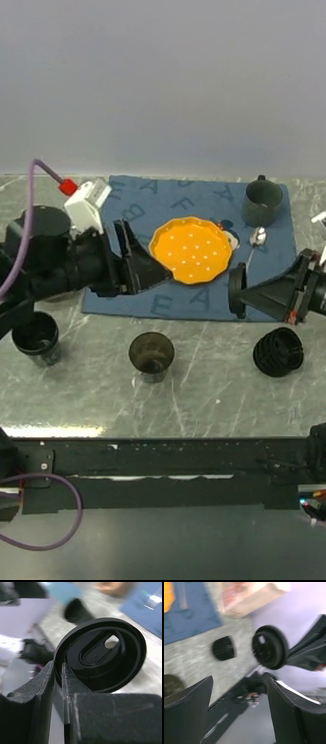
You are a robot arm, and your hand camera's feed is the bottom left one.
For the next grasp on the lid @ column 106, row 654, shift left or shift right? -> Right
